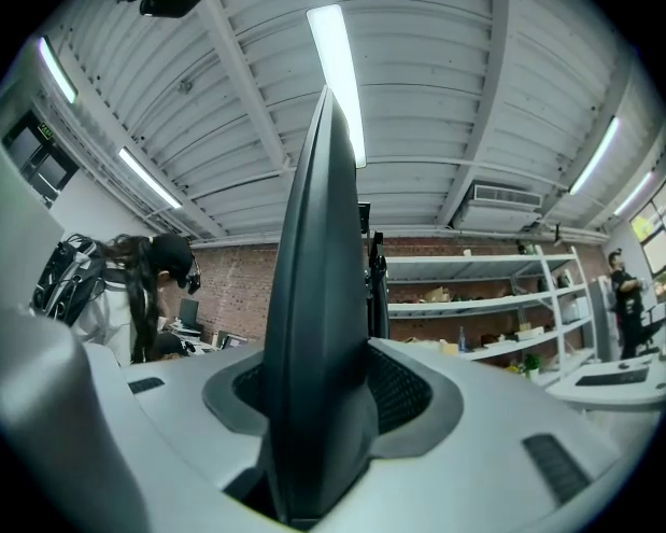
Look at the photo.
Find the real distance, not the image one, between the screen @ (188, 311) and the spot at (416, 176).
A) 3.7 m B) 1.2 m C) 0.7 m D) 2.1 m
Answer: A
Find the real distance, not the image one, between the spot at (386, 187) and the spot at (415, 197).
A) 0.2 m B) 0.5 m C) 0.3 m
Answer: B
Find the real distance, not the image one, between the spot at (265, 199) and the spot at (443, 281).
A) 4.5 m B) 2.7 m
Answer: B
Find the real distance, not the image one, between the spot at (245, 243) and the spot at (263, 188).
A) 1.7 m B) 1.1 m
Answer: B
